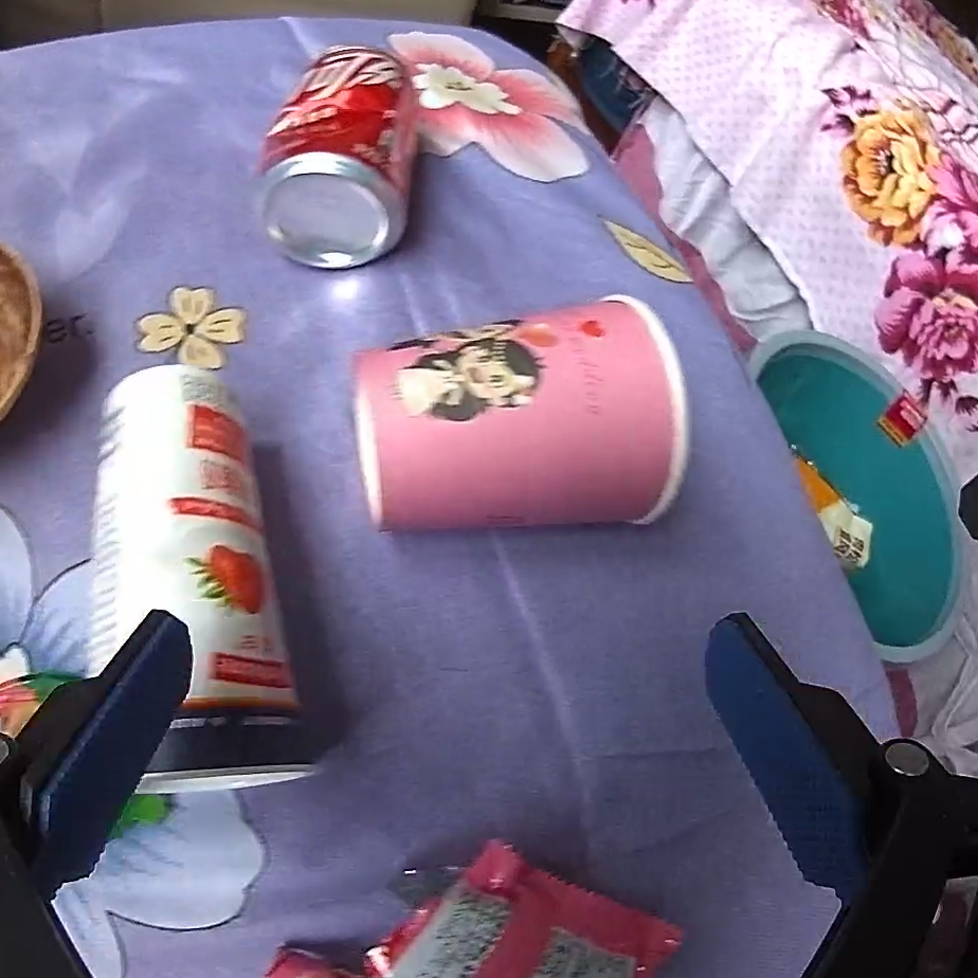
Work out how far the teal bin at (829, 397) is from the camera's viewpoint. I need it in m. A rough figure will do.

Around 0.44 m.

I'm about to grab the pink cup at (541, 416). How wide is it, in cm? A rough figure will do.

My estimate is 6 cm.

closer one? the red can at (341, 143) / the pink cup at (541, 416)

The pink cup is nearer.

